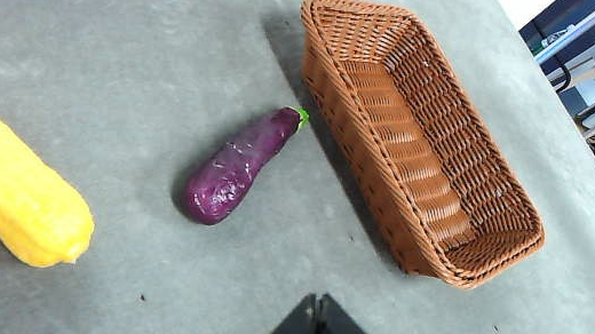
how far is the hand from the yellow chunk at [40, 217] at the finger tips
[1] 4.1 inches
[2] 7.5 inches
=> [2] 7.5 inches
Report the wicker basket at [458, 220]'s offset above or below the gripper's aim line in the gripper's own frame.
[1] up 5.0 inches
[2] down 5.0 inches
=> [2] down 5.0 inches
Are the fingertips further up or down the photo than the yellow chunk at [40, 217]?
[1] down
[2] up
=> [1] down
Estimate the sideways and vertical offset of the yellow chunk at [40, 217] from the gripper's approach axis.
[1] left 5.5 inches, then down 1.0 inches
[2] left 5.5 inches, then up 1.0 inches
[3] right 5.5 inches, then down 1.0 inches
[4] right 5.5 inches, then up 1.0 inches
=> [1] left 5.5 inches, then down 1.0 inches
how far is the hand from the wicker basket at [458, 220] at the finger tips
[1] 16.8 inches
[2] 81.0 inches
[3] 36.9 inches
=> [1] 16.8 inches
